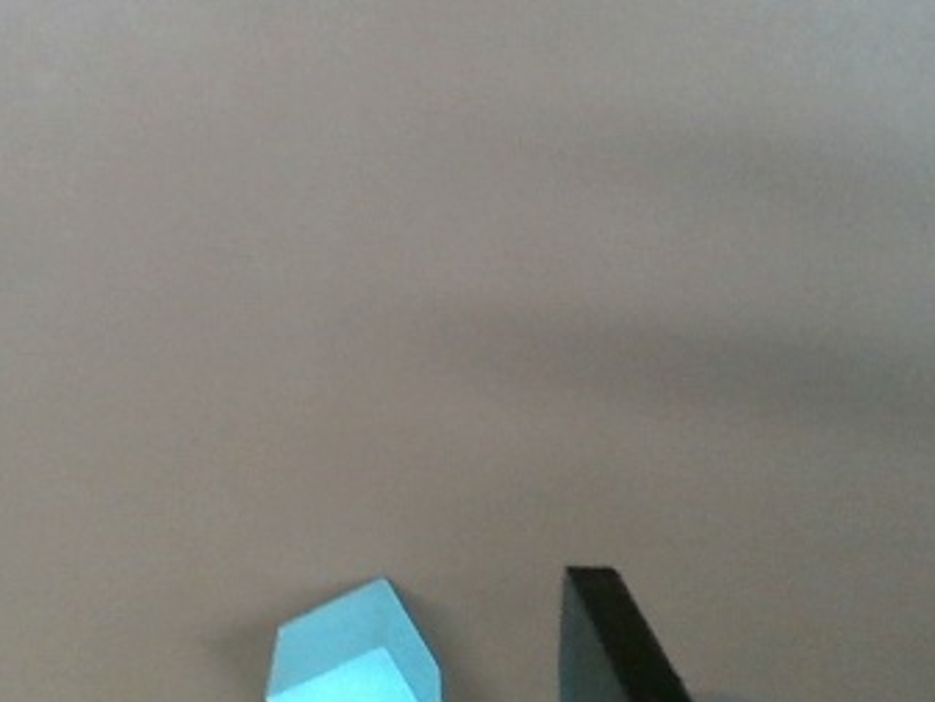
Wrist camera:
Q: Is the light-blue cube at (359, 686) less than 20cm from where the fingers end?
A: no
